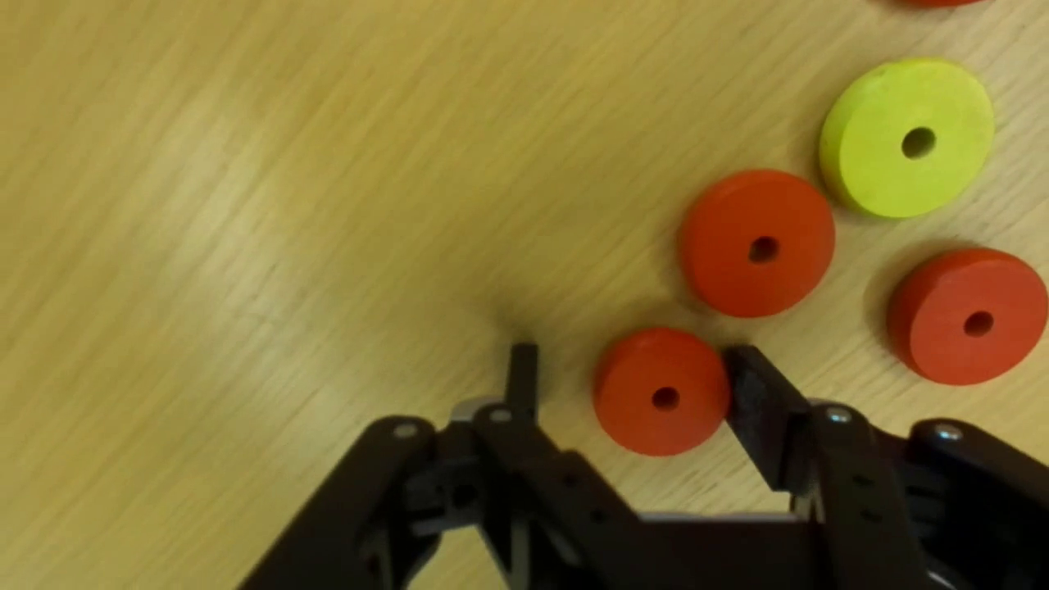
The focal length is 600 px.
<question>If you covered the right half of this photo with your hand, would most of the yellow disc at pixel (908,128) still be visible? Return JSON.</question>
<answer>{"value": "no"}</answer>
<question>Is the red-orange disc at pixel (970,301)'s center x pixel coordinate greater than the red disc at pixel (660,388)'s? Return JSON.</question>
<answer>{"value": "yes"}</answer>
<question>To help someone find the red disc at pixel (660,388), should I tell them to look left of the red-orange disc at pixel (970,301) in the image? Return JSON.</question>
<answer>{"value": "yes"}</answer>
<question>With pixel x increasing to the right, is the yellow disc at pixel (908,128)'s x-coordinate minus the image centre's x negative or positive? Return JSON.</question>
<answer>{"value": "positive"}</answer>
